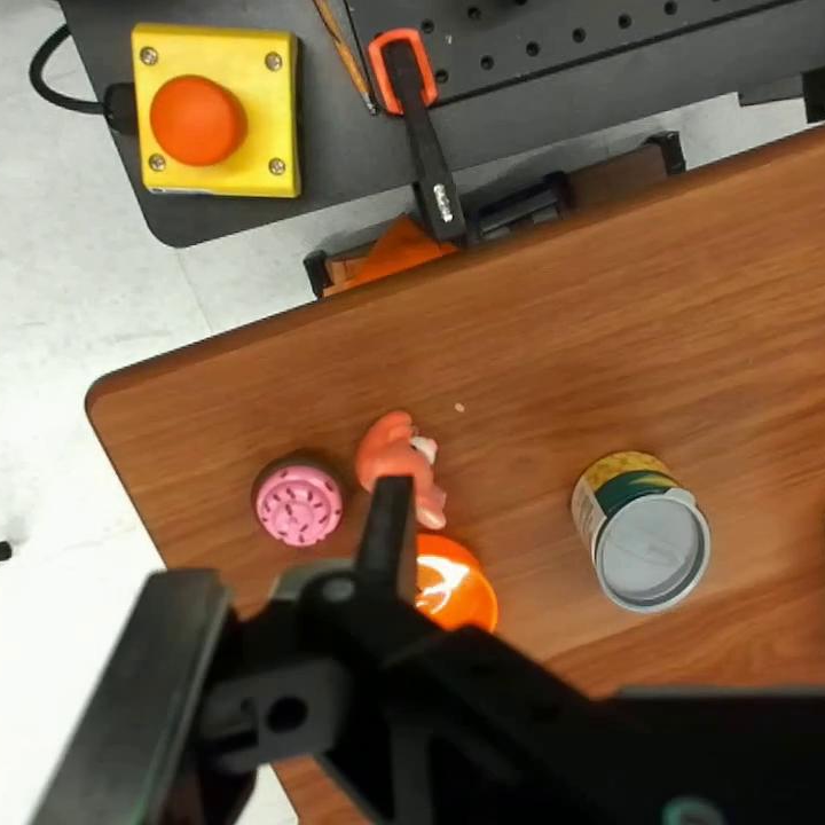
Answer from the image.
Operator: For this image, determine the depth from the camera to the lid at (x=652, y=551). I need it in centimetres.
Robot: 45.7
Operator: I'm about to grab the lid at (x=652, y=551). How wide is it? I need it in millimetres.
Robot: 65
